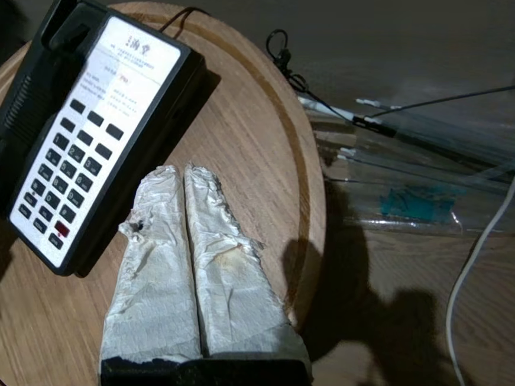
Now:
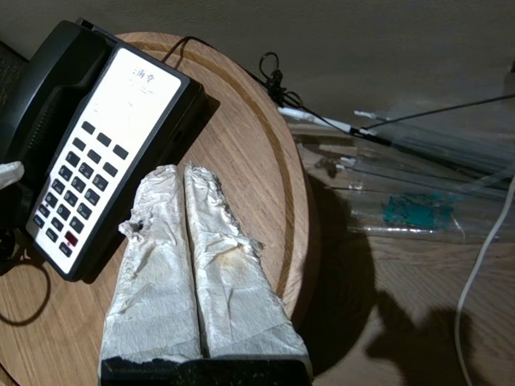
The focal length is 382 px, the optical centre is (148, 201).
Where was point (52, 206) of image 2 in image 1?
[39, 194]
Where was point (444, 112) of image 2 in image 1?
[450, 100]
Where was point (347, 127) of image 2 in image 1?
[350, 115]
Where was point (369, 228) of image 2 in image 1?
[366, 221]
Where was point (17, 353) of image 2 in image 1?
[2, 350]
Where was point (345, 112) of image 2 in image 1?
[348, 99]
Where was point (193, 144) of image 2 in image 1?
[194, 123]
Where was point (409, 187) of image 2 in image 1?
[408, 177]
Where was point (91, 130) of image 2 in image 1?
[81, 109]
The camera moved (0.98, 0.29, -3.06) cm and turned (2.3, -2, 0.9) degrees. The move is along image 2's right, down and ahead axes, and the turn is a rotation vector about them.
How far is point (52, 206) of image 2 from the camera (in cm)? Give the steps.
In image 1: (39, 194)
Lens distortion: small
Corrected for the turn = (39, 194) rotated by (-2.3, 2, -0.9) degrees = (53, 211)
Disparity in y = 211 - 206 = 5 px, too small to triangulate
Estimated depth ≈ 36.3 cm
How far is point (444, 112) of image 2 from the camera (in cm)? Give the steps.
In image 1: (450, 100)
Lens distortion: too large to triangulate
Estimated depth ≈ 58.9 cm
